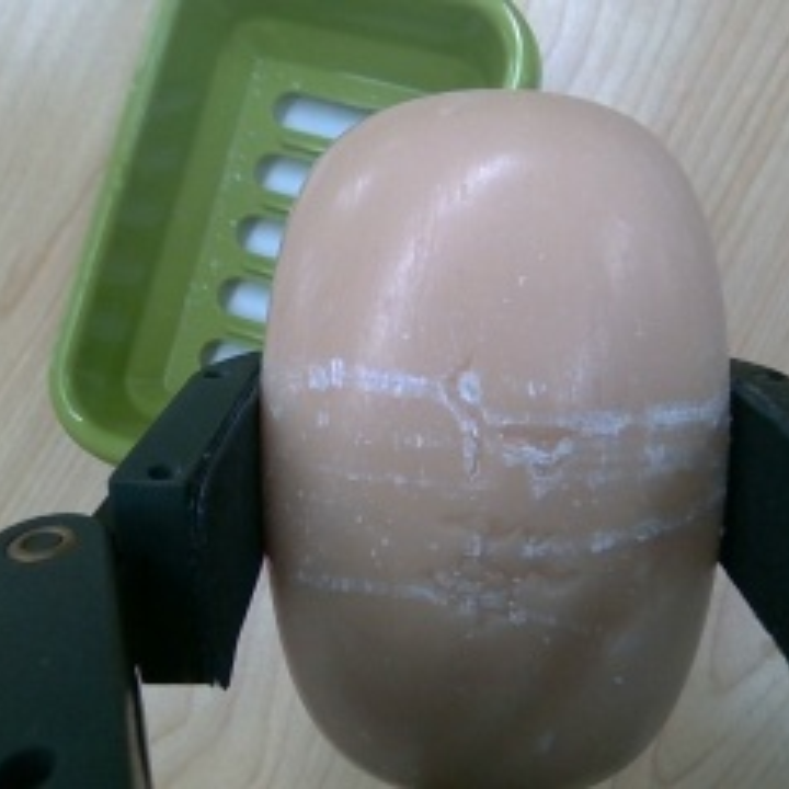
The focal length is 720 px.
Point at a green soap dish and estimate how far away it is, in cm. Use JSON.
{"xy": [267, 73], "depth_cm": 18.9}
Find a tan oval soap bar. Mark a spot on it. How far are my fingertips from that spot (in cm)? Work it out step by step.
Where the fingertips would meet: at (472, 442), depth ≈ 11.4 cm
Tan oval soap bar: at (494, 392), depth ≈ 6.7 cm
Forward = object depth − fingertip depth = 6.7 − 11.4 = -4.7 cm
Right of the fingertips ≈ -0.2 cm
Down from the fingertips ≈ -0.8 cm
Straight-line distance = √(forward² + right² + down²) = √((-4.7)² + (-0.2)² + (-0.8)²) = 4.8 cm
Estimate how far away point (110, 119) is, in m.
0.209
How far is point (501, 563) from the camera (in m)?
0.070
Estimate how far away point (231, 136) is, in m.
0.192
